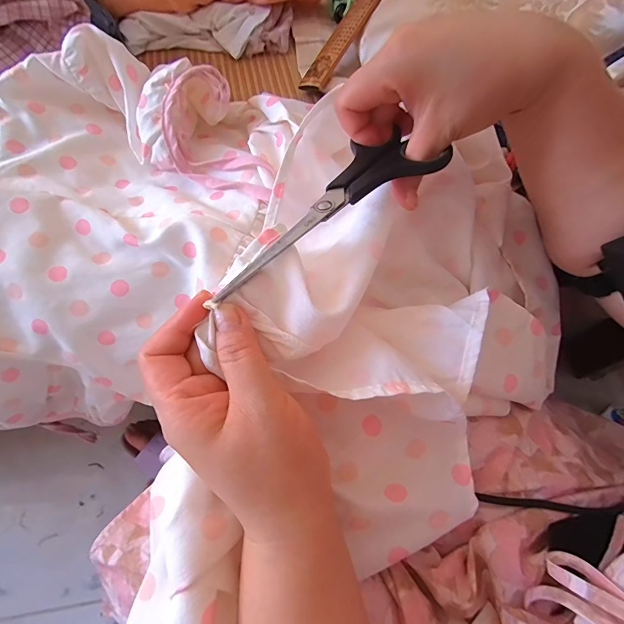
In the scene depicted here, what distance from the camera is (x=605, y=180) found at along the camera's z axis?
22.1cm

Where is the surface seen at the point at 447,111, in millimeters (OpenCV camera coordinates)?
(75, -110, 200)

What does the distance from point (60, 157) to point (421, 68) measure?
0.957 ft

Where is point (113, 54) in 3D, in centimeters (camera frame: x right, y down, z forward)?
(-16.4, -21.3, 30.0)

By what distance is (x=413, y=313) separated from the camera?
218 millimetres

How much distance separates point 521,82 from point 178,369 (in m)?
0.227

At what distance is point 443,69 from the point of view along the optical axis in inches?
7.46

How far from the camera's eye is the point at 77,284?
265 mm

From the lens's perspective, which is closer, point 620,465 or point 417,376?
point 417,376

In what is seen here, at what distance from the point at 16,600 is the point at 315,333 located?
0.675 m

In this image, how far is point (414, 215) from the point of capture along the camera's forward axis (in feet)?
0.827

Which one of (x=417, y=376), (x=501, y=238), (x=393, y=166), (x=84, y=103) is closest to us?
(x=417, y=376)

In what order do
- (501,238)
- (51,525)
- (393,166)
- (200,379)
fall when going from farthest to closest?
(51,525)
(501,238)
(393,166)
(200,379)

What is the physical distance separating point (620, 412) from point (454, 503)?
653 mm

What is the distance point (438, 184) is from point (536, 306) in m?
0.129

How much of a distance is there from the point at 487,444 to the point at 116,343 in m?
0.279

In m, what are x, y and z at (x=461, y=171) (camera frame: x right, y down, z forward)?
(0.108, -0.102, 0.262)

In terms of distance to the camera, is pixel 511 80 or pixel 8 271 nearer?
pixel 511 80

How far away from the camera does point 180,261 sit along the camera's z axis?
0.273 metres

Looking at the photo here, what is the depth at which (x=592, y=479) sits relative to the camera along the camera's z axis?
0.854ft

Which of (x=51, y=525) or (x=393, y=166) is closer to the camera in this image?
(x=393, y=166)

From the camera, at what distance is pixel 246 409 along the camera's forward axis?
15.0 centimetres

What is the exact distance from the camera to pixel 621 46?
319 mm
